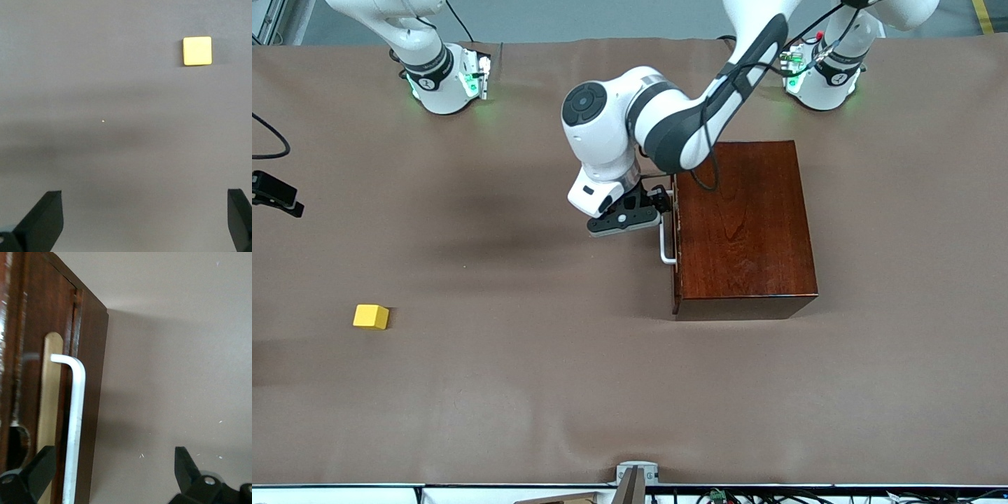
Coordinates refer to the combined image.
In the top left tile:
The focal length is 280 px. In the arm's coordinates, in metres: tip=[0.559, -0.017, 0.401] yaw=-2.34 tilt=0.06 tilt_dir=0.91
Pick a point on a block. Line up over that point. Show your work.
Block: at (196, 51)
Where the gripper would land: (168, 97)
Error right in the picture ~ 0.051 m
Error up in the picture ~ 0.090 m
Picture right, in the arm's axes = (cos(yaw), sin(yaw)) = (cos(-2.34), sin(-2.34)) = (-0.696, -0.718)
Picture up, in the arm's axes = (-sin(yaw), cos(yaw)) = (0.718, -0.696)
Move = error right * picture right + error up * picture up = 0.051 * (-0.696, -0.718) + 0.090 * (0.718, -0.696) = (0.029, -0.099) m
New position = tip + move = (0.559, -0.017) + (0.029, -0.099) = (0.588, -0.116) m
Distance to move = sqrt(0.029**2 + (-0.099)**2) = 0.103 m
Lined up before the move (within 0.02 m)? 0.103 >= 0.02, so no
